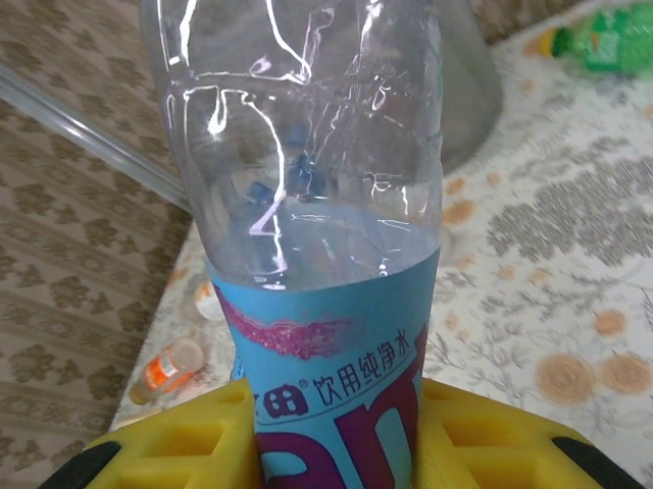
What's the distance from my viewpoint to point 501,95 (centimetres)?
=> Along the camera's viewing axis, point 501,95 is 47.3 centimetres out.
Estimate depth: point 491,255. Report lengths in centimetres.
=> The distance from the camera to point 491,255 is 39.5 centimetres.
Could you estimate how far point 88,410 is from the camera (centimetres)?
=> From the lens, point 88,410 is about 76.3 centimetres away.
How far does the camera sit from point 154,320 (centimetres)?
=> The estimated depth of point 154,320 from the camera is 82.7 centimetres.
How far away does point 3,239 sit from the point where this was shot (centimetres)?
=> The scene depth at point 3,239 is 72.0 centimetres.
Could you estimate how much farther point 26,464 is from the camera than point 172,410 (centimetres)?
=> The depth offset of point 26,464 relative to point 172,410 is 60.4 centimetres.
